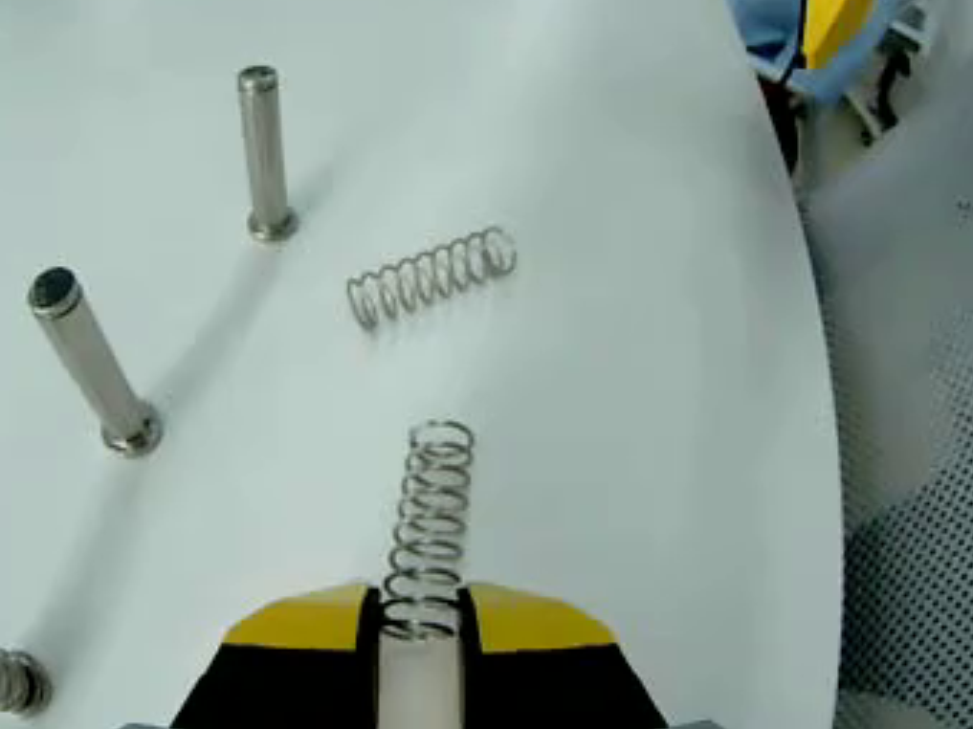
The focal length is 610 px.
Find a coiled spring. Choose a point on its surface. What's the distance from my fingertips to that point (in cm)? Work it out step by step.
Where the fingertips would meet: at (418, 610), depth ≈ 11.6 cm
Coiled spring: at (420, 609), depth ≈ 12.5 cm
Ahead = object depth - fingertip depth = 12.5 - 11.6 = 0.9 cm
Right of the fingertips ≈ 0.1 cm
Down from the fingertips ≈ 0.5 cm
Distance = sqrt(ahead^2 + right^2 + down^2) = sqrt(0.9^2 + 0.1^2 + 0.5^2) = 1.0 cm
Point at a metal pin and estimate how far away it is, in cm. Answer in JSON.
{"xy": [55, 299], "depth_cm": 10.3}
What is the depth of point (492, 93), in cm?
26.6
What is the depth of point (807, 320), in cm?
19.2
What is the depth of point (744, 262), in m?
0.21
